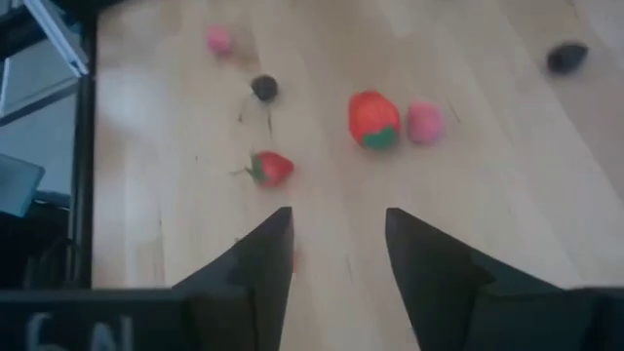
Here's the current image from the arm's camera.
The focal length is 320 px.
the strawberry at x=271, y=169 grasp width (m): 0.03
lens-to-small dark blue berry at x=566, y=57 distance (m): 0.24
